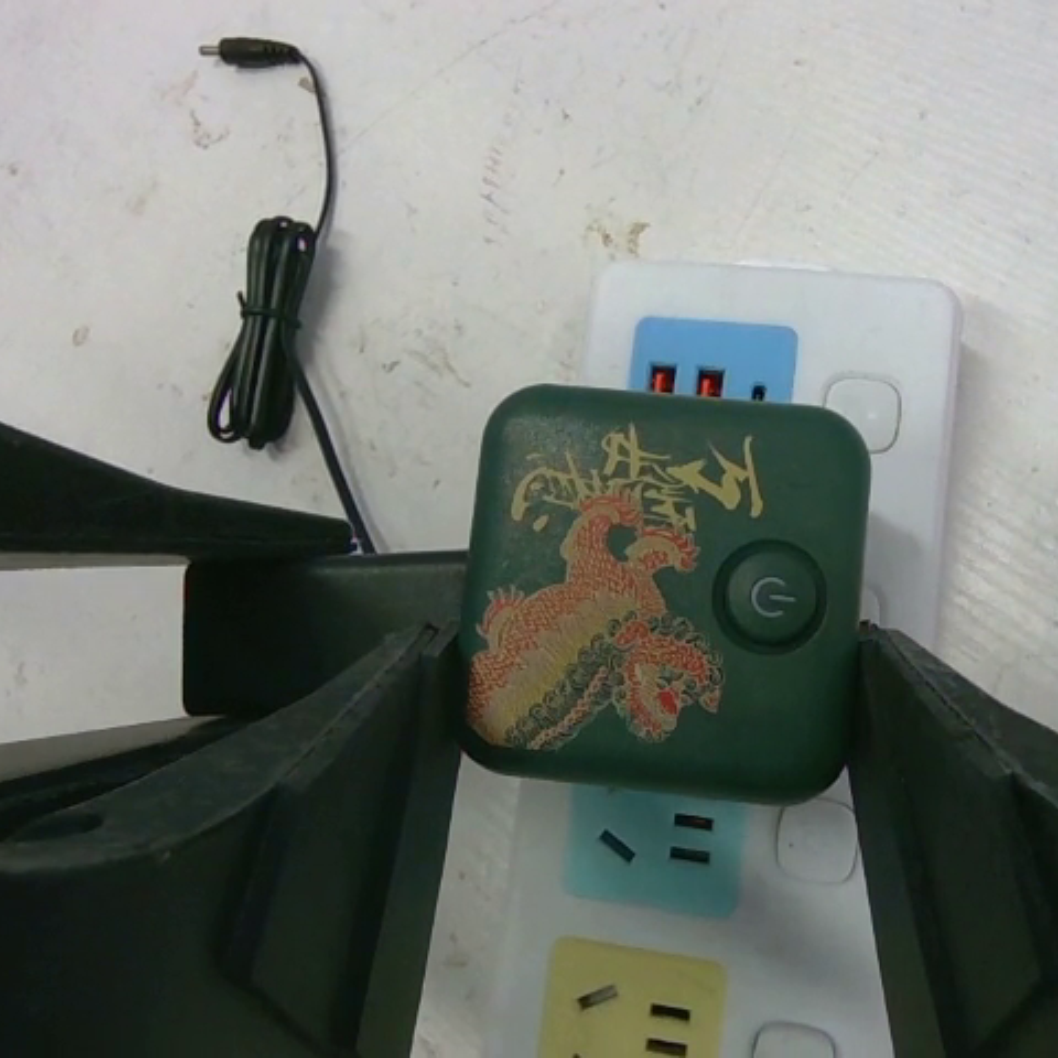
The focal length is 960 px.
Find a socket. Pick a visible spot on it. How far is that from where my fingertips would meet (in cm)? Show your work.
Where the fingertips would meet: pixel (652, 645), depth ≈ 14.9 cm
Socket: pixel (655, 843), depth ≈ 18.8 cm
Forward = object depth − fingertip depth = 18.8 − 14.9 = 3.9 cm
Right of the fingertips ≈ 0.0 cm
Down from the fingertips ≈ 4.4 cm
Straight-line distance = √(forward² + right² + down²) = √(3.9² + 0.0² + 4.4²) = 5.9 cm
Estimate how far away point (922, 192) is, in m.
0.230
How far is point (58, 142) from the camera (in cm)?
32.7
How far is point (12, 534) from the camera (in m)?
0.116
